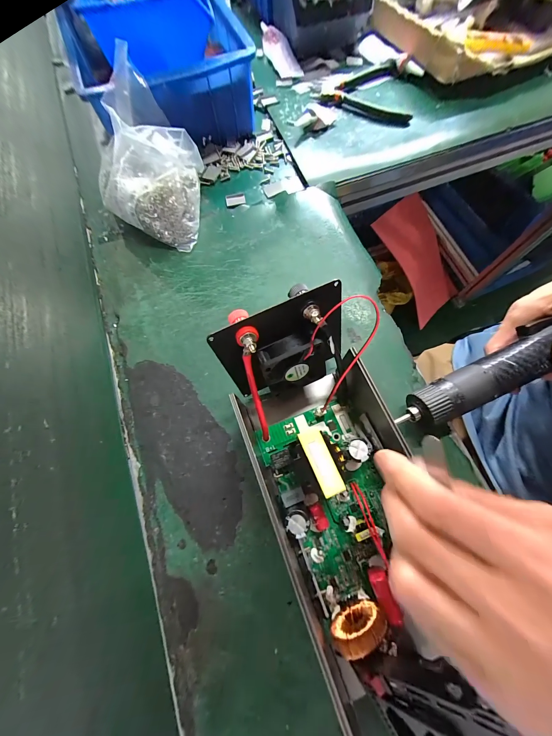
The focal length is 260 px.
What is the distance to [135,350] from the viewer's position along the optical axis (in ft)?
0.86

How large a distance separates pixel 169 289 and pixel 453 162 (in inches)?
16.59

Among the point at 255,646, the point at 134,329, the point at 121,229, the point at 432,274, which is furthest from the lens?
the point at 432,274

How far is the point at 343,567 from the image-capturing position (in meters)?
0.20

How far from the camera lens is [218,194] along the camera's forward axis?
0.33m

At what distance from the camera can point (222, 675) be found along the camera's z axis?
0.604 feet

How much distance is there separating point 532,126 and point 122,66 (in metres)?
0.50

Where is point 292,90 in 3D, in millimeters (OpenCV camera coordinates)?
(24, -401, 375)

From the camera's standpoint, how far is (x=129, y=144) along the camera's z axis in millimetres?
257

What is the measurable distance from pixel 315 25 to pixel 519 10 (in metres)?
0.29

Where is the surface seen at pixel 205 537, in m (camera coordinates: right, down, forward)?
(-0.057, 0.139, 0.212)

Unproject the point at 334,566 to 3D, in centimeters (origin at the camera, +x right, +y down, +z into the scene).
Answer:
(4.4, 14.9, 19.6)

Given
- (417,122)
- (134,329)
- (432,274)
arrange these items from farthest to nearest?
(432,274)
(417,122)
(134,329)

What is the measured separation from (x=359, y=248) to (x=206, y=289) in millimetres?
183

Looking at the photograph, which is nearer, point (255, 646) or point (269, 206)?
point (255, 646)

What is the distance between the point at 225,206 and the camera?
1.052 ft

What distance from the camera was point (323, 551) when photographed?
19.9cm

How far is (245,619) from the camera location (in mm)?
194

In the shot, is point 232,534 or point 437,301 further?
point 437,301

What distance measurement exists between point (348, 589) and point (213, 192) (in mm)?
433

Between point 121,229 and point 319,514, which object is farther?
point 121,229

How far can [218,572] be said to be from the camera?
0.20m

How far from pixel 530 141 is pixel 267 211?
40.5 centimetres
